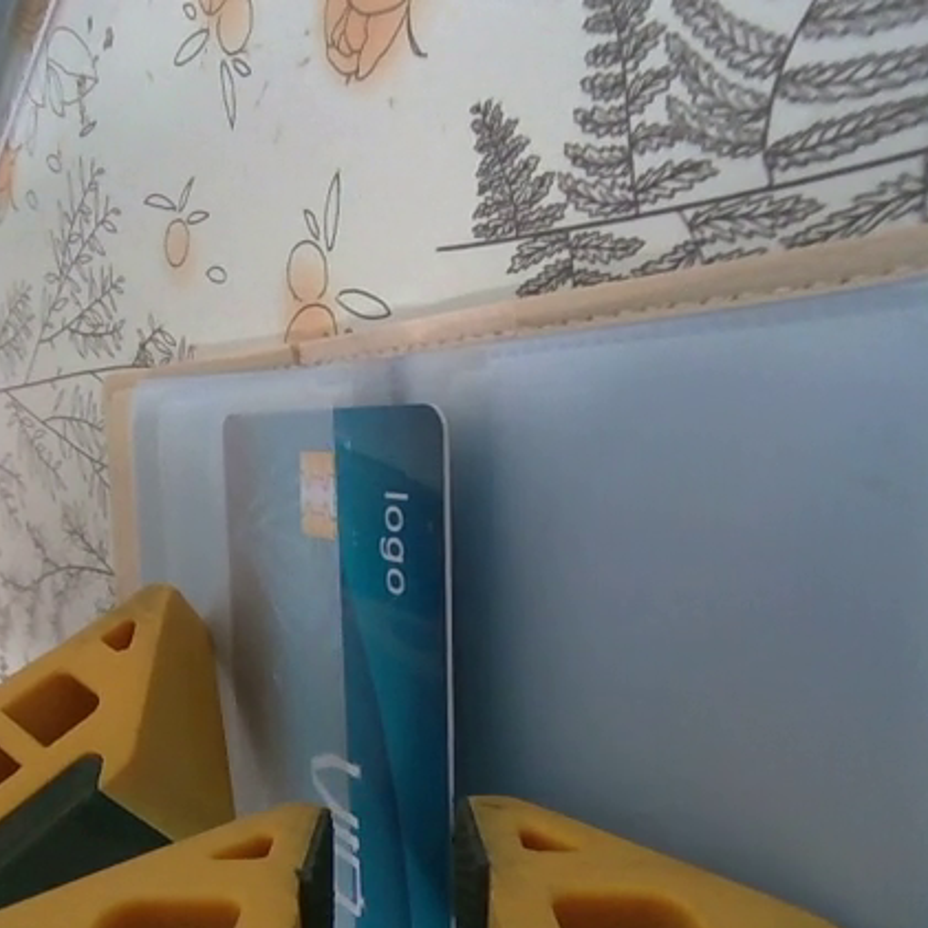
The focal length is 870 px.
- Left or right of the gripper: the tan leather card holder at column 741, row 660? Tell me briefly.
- Right!
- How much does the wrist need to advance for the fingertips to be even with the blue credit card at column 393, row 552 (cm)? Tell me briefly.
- 1.6 centimeters ahead.
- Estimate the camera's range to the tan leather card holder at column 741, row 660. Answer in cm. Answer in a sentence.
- It's roughly 7.6 centimeters from the lens.
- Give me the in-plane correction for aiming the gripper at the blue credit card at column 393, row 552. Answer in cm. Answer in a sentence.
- Translate 0.0 centimeters to the left and 2.7 centimeters up.
